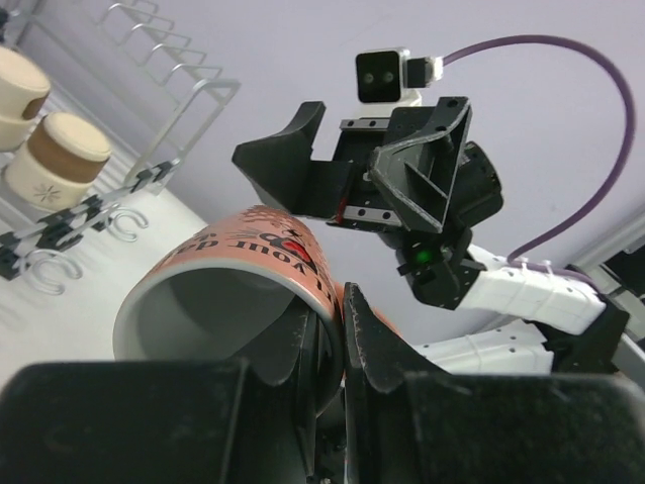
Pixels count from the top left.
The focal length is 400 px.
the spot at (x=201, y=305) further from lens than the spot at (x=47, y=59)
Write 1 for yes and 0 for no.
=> 0
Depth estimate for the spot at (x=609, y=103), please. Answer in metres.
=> It's roughly 0.649 metres from the lens.
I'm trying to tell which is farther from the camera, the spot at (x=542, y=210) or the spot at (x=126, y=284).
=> The spot at (x=542, y=210) sits farther back.
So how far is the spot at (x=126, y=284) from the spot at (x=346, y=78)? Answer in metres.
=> ~0.466 metres
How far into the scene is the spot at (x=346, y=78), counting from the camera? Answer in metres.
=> Depth: 0.663 metres.
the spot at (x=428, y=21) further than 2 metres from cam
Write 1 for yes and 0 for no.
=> 0
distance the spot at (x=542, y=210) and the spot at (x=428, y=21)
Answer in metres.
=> Somewhere around 0.395 metres.
